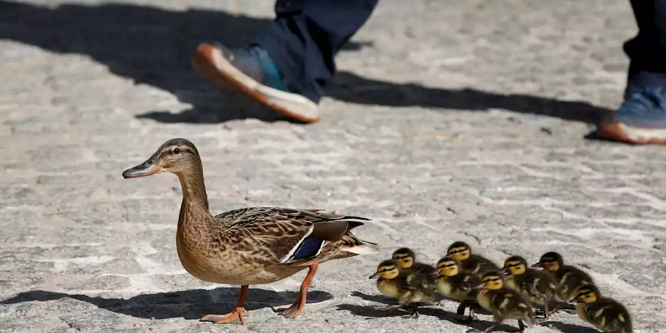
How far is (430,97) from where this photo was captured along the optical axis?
18.1m

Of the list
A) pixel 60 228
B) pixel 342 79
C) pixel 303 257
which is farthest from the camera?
pixel 342 79

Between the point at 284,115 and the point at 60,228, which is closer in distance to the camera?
the point at 60,228

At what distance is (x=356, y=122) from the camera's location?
16281mm

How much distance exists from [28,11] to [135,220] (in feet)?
40.1

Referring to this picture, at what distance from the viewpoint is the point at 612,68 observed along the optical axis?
20.6 metres

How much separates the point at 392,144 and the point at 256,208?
6.02 metres

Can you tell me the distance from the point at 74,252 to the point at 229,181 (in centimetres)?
280

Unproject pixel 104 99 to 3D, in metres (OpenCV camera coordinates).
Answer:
(-1.86, -0.55, 16.87)

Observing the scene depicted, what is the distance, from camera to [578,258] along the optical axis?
35.1ft

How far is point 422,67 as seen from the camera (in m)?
20.3

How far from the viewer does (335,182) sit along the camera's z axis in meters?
13.2

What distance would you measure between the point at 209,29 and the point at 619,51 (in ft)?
14.9

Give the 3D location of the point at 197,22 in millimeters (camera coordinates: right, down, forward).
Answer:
(-1551, -1652, 23656)

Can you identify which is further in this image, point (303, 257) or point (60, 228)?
point (60, 228)

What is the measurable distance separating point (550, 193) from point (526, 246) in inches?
82.4

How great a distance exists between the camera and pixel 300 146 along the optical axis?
14820 millimetres

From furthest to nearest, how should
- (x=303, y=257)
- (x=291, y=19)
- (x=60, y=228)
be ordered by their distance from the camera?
(x=291, y=19) → (x=60, y=228) → (x=303, y=257)

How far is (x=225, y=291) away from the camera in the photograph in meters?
9.59

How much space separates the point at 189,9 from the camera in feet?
82.0

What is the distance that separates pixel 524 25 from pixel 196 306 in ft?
51.8

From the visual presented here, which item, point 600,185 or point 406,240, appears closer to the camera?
point 406,240

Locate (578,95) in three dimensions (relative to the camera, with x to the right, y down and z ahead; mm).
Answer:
(2181, -627, 18375)
